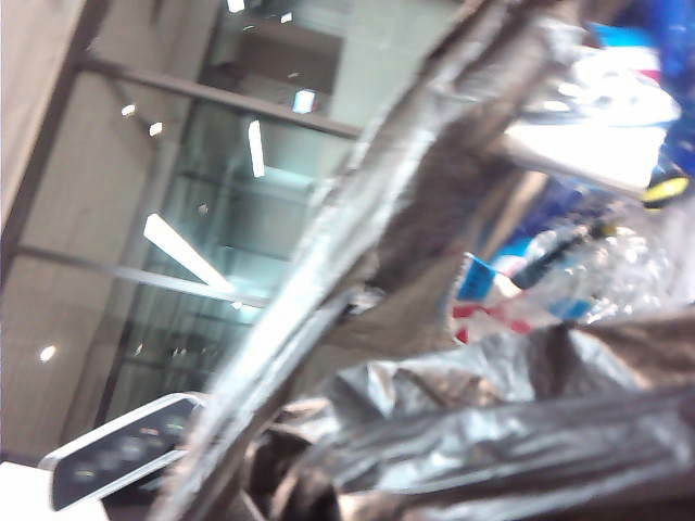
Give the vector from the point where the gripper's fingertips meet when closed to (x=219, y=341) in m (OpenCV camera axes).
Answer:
(-0.892, 0.517, 3.230)

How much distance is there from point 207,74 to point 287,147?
88.1 centimetres

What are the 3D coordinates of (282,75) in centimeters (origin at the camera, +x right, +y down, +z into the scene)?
(-43.9, -113.8, 306.9)

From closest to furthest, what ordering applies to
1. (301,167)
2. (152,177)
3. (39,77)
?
(39,77) → (301,167) → (152,177)

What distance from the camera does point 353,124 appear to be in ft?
9.619

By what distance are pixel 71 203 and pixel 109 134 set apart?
52.1 centimetres

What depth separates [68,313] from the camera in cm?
303.3

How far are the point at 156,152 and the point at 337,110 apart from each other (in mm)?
1407

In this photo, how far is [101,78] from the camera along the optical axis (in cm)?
293.4

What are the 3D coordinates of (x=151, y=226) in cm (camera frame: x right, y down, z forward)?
(-136.7, -22.1, 334.7)

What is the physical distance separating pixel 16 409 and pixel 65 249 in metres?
0.935

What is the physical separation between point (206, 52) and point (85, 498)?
363.9 centimetres

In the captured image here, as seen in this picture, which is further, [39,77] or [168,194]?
[168,194]

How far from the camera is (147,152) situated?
3.526 m

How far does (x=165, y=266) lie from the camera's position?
333.2 cm

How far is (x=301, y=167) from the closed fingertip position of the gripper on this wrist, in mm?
2991

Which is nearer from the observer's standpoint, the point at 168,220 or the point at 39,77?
the point at 39,77

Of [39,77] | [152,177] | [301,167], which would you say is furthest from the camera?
[152,177]

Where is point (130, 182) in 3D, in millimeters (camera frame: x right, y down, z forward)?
(-1528, -522, 3401)

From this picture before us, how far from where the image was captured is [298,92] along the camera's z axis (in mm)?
3055

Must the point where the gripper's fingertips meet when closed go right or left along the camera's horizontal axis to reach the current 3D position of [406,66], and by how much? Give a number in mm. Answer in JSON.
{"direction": "right", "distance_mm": 333}

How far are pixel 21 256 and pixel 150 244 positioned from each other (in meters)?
0.860

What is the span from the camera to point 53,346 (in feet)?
9.747

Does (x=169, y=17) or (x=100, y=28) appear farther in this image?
(x=169, y=17)

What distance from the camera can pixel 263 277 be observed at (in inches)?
121.61

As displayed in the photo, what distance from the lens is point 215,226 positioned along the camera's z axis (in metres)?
3.228

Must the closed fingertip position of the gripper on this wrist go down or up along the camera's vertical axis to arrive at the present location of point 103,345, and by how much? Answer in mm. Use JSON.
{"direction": "down", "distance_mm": 544}
